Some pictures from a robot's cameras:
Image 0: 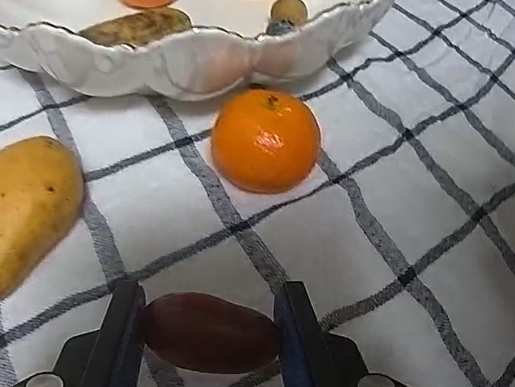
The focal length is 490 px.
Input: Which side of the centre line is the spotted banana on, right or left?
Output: Left.
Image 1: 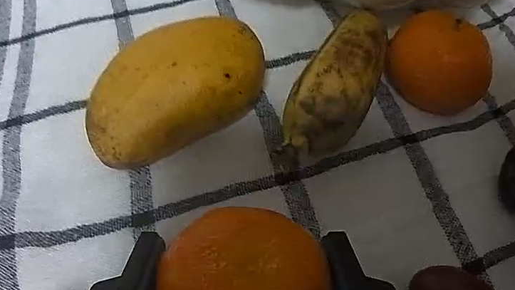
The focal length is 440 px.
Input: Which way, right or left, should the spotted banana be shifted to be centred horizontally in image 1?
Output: Left.
